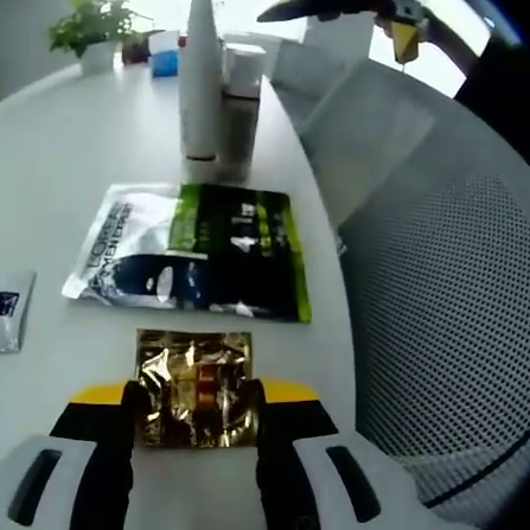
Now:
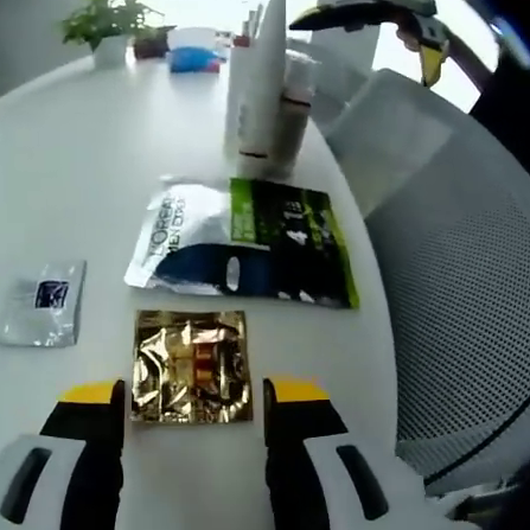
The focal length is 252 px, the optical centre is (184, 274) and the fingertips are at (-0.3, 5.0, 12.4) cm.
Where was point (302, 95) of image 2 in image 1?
[248, 90]
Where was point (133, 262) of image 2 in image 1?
[72, 274]
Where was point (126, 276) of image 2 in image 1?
[64, 288]
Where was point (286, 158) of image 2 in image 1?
[239, 159]
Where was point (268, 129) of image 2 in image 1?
[210, 130]
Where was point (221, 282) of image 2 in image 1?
[153, 294]
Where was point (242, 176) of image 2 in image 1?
[192, 181]
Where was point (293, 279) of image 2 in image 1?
[231, 289]
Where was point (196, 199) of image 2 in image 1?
[141, 208]
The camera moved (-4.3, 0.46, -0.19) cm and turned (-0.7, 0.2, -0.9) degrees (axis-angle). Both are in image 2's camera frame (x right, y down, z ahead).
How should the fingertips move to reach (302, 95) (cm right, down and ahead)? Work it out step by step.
Same point in image 1: (248, 90)
Lens distortion: too large to triangulate
Depth ≈ 14.0 cm
Right of the camera ≈ 9.0 cm
Down from the camera ≈ -13.6 cm
Offset = (right, down, depth) - fingertips = (9.0, -13.6, 14.0) - (-0.3, 5.0, 12.4) = (9.3, -18.6, 1.6) cm
Between the fingers? no
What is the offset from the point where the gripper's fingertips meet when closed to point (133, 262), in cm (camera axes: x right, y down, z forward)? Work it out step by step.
Same point in image 1: (72, 274)
Lens distortion: too large to triangulate
Depth ≈ 16.2 cm
Right of the camera = (x - centre x) * depth / focal length = (133 - 184) * 16.2 / 252 = -3.3 cm
Down from the camera = (y - centre y) * depth / focal length = (262 - 274) * 16.2 / 252 = -0.8 cm
Offset = (right, down, depth) - fingertips = (-3.3, -0.8, 16.2) - (-0.3, 5.0, 12.4) = (-3.0, -5.8, 3.8) cm
Between the fingers? no
